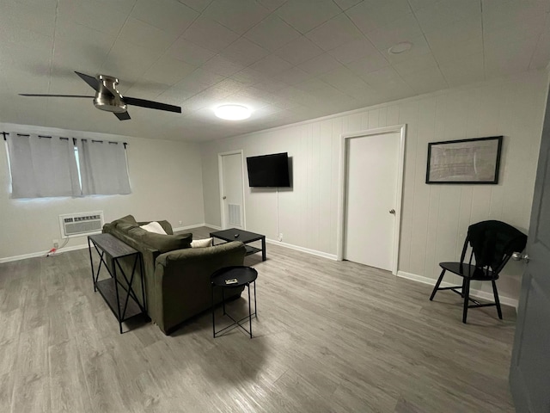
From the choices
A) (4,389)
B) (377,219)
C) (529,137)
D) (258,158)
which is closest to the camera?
(4,389)

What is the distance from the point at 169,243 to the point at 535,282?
100 inches

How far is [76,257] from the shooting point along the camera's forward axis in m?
4.09

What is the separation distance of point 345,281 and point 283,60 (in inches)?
106

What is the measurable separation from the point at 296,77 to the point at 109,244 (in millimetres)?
2599

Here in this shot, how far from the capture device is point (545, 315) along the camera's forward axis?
3.46ft

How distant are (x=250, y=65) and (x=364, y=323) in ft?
8.66

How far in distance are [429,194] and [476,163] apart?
553 mm

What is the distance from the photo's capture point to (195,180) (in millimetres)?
6355

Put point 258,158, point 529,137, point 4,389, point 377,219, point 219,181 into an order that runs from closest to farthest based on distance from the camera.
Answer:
point 4,389
point 529,137
point 377,219
point 258,158
point 219,181

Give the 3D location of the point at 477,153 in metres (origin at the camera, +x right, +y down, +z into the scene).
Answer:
(2.24, -0.58, 2.43)

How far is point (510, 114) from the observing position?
2.24m

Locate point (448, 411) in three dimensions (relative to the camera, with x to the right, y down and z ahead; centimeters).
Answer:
(105, 124, 133)

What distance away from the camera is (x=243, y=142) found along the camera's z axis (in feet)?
16.6

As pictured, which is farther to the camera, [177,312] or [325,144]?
[325,144]

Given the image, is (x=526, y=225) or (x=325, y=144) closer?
(x=526, y=225)

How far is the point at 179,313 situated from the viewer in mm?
2062

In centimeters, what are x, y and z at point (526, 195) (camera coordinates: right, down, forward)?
(254, -11, 222)

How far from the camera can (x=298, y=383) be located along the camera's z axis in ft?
5.03

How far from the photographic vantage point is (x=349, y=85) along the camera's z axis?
2.40m

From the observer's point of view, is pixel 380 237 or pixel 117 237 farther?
pixel 380 237

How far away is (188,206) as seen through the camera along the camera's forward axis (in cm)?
629

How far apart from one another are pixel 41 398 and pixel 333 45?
3.17 meters
